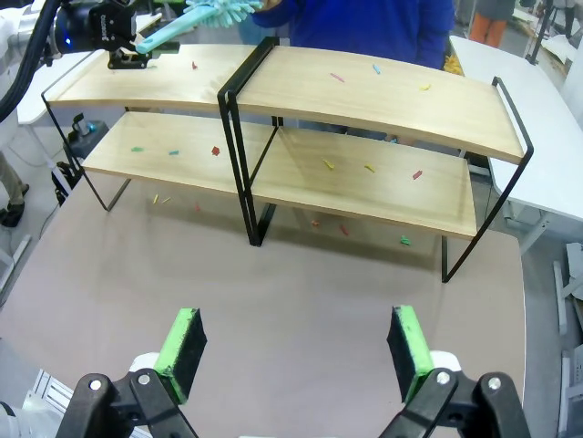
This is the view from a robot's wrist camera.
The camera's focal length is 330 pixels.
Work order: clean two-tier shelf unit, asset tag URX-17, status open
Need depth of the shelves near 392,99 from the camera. roughly 16.1 inches
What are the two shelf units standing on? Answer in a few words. A beige tabletop
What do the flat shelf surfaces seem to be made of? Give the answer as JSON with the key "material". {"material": "wood"}
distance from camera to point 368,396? roughly 19.7 inches
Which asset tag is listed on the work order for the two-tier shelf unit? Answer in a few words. URX-17
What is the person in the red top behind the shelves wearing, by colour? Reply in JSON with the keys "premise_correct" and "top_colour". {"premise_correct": false, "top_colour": "blue"}
